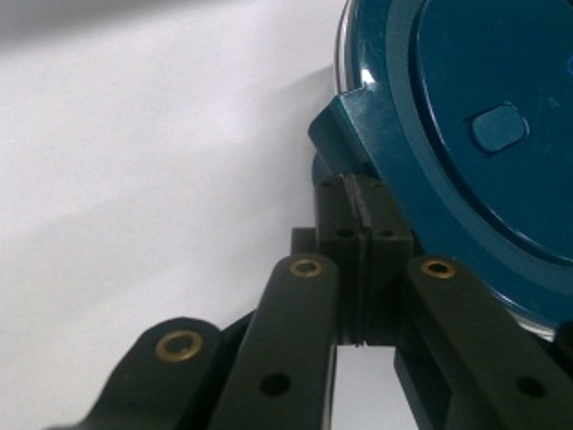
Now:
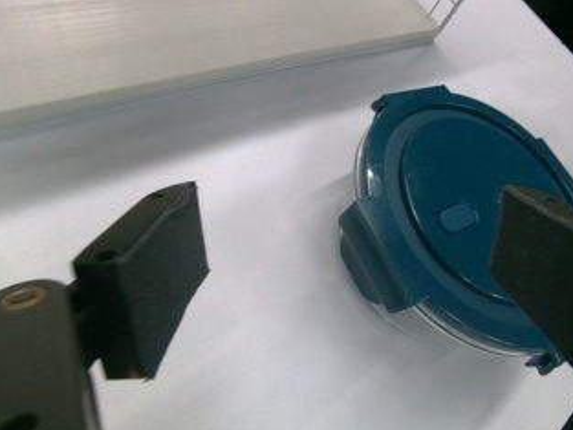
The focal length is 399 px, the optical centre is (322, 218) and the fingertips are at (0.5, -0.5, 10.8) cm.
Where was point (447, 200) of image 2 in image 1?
[484, 100]
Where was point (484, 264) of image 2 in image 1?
[537, 205]
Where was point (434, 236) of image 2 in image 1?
[463, 158]
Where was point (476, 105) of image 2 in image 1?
out of view
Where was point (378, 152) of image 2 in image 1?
[376, 17]
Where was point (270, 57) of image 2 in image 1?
out of view
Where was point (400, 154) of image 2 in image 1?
[411, 22]
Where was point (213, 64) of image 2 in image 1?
out of view
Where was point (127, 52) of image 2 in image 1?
out of view
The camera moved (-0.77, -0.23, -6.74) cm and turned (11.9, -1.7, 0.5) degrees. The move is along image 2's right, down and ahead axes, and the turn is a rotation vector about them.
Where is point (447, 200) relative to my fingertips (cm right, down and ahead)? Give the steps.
Match in image 1: (484, 100)
Lens distortion: small
Corrected for the turn = (484, 100) rotated by (-11.9, 1.7, -0.5) degrees = (491, 184)
Parallax in x = 491 - 447 = 44 px
Pixels from centre = 491 - 322 = 169 px
Depth = (focal length * move right - pixels from centre * move ahead) / parallax = (399 * (-0.77) - 169 * (-6.74)) / 44 = (-307.23 - (-1139.06)) / 44 = 831.83 / 44 = 18.9 cm
Right of the camera = (x - centre x) * depth / focal length = (447 - 322) * 18.9 / 399 = 5.9 cm
Down from the camera = (y - centre y) * depth / focal length = (200 - 218) * 18.9 / 399 = -0.9 cm
From the fingertips = (right, down, depth) - fingertips = (5.9, -0.9, 18.9) - (0.5, -0.5, 10.8) = (5.4, -0.4, 8.1) cm
Would the fingertips close on that exact spot? no
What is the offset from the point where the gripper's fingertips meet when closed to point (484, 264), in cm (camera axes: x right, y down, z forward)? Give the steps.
Match in image 1: (537, 205)
Lens distortion: small
Corrected for the turn = (537, 205) rotated by (-11.9, 1.7, -0.5) degrees = (556, 287)
Parallax in x = 556 - 484 = 72 px
Pixels from centre = 556 - 322 = 234 px
Depth = (focal length * move right - pixels from centre * move ahead) / parallax = (399 * (-0.77) - 234 * (-6.74)) / 72 = (-307.23 - (-1577.16)) / 72 = 1269.93 / 72 = 17.6 cm
Right of the camera = (x - centre x) * depth / focal length = (484 - 322) * 17.6 / 399 = 7.1 cm
Down from the camera = (y - centre y) * depth / focal length = (264 - 218) * 17.6 / 399 = 2.0 cm
From the fingertips = (right, down, depth) - fingertips = (7.1, 2.0, 17.6) - (0.5, -0.5, 10.8) = (6.6, 2.5, 6.8) cm
Would the fingertips close on that exact spot? no
